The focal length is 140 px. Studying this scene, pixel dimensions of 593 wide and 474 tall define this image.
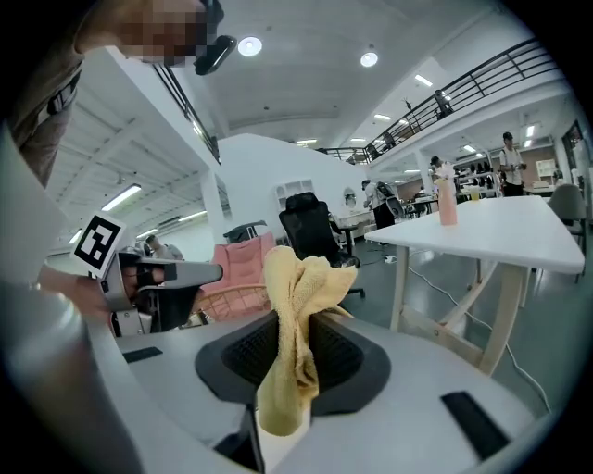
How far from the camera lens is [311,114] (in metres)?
4.95

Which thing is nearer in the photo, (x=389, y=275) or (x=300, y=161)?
(x=389, y=275)

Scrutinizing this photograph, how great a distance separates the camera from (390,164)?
4544 mm

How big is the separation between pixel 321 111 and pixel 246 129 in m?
3.35

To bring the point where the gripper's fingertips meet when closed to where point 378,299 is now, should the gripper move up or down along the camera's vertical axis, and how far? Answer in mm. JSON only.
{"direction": "down", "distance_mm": 541}

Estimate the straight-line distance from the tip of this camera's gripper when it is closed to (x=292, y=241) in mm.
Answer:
1290

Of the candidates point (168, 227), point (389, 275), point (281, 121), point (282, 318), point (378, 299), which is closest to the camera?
point (282, 318)

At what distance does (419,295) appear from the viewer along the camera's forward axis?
98.6 cm

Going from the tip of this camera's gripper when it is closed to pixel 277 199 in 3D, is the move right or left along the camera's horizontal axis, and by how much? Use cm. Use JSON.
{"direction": "left", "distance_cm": 47.2}

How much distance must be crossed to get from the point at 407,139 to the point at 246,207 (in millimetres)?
5636

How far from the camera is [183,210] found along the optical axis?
12.323ft

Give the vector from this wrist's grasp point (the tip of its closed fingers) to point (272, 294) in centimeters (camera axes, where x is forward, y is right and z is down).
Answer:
(-0.9, -1.1, -1.1)

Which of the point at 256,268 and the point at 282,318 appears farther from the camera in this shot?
the point at 256,268

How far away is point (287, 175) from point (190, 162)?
7.118 feet

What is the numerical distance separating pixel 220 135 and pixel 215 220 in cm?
413.8

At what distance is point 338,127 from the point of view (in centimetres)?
554.3

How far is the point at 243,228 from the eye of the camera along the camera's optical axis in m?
1.99

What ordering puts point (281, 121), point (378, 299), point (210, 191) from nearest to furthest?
1. point (378, 299)
2. point (210, 191)
3. point (281, 121)

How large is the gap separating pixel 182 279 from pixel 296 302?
149 millimetres

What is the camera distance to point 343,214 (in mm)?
3690

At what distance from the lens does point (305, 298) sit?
9.6 centimetres

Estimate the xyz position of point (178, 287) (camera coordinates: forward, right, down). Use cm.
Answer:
(13.5, -14.7, 6.1)

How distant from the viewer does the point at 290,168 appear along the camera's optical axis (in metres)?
3.35

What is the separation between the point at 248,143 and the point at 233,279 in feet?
11.37

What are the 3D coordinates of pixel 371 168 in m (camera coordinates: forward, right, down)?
(5.393, 3.220, -3.075)

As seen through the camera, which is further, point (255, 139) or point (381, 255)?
point (255, 139)

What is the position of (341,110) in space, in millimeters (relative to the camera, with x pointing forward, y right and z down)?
(4765, 1915, -5619)
